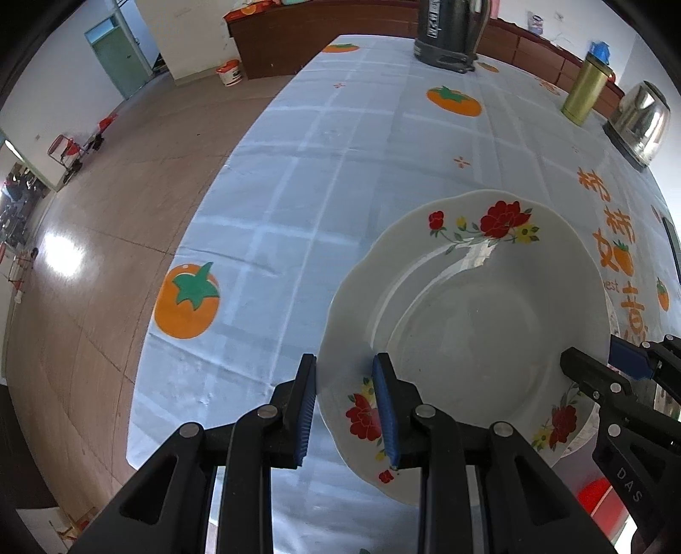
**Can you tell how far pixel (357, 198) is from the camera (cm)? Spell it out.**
Twenty-five centimetres

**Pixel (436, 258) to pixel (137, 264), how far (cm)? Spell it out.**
One hundred eighty-three centimetres

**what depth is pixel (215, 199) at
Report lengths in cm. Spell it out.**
Twenty-seven centimetres

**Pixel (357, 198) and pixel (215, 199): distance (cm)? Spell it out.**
Seventeen centimetres

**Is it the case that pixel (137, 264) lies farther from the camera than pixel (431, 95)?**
Yes

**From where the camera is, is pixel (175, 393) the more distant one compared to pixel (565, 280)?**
Yes

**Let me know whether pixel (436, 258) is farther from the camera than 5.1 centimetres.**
Yes

